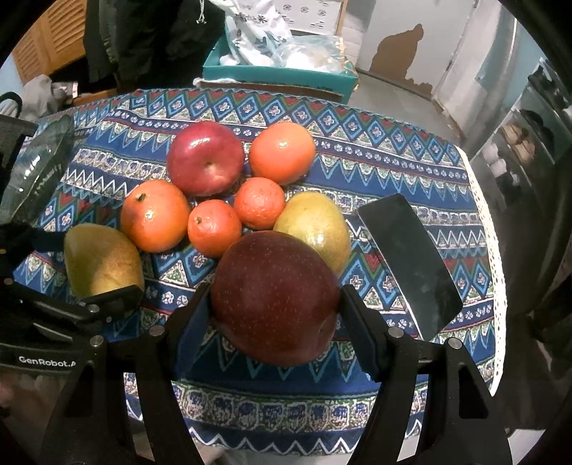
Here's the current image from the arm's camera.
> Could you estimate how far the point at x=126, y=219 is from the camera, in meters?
Approximately 0.146 m.
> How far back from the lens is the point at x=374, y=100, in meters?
Approximately 1.039 m.
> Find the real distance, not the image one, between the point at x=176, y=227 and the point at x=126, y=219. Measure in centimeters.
Approximately 4.5 cm.
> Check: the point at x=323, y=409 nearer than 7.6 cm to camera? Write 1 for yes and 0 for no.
0
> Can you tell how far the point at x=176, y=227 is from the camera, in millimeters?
Approximately 159 mm.
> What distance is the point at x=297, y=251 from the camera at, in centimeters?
Approximately 10.0 cm.
